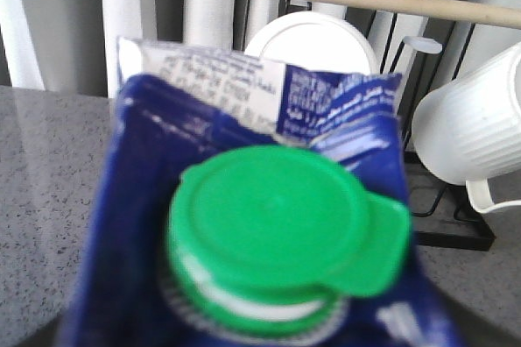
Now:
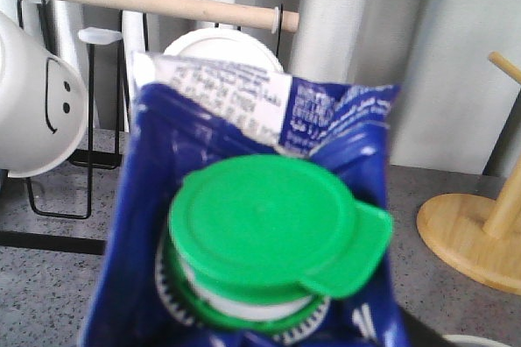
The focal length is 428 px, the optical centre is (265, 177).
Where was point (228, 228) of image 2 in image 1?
moved
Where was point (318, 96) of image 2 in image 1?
moved
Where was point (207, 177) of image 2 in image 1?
moved
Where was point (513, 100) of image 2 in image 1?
out of view
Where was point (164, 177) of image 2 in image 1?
on the gripper
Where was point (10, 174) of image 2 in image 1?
hidden
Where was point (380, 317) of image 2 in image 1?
on the gripper
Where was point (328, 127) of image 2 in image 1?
moved
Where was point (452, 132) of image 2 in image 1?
out of view
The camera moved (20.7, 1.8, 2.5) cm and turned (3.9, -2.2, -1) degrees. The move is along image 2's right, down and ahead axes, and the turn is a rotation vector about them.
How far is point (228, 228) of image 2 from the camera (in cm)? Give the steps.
Match in image 1: it moved, so can't triangulate
Estimated depth: about 7.1 cm
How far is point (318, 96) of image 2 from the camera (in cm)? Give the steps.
Match in image 1: it moved, so can't triangulate
Estimated depth: about 9.2 cm
